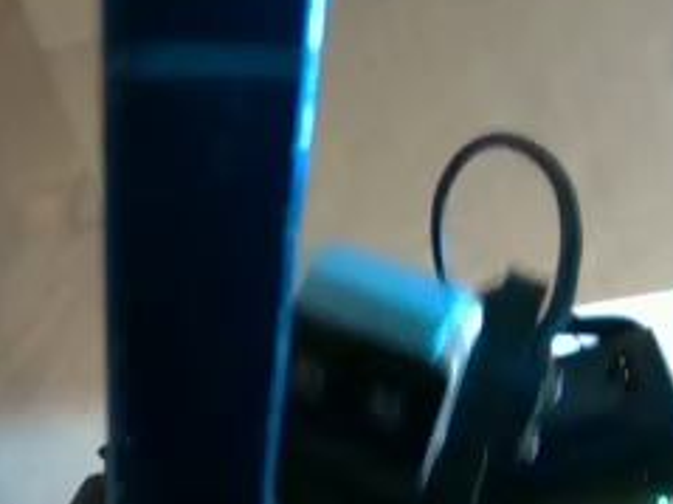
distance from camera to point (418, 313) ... 7.8 inches
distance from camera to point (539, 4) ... 33.4 inches
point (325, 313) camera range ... 7.7 inches
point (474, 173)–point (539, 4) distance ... 6.9 inches
